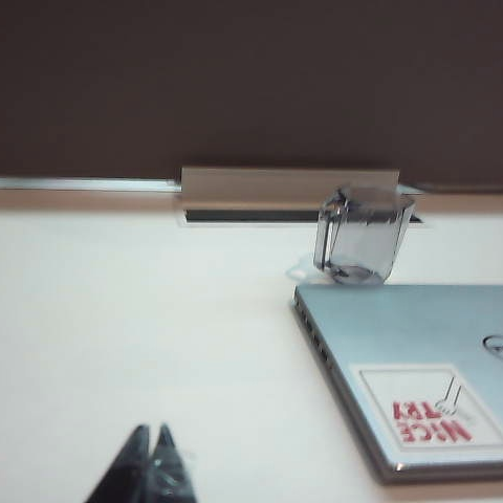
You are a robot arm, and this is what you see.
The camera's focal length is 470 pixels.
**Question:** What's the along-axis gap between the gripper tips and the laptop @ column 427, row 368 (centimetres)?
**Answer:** To be level with the laptop @ column 427, row 368, the gripper must still advance 23.5 cm.

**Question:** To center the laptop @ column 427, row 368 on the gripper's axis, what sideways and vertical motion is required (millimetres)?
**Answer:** To center the laptop @ column 427, row 368 on the tool axis, the gripper moves 194 mm right and 194 mm down.

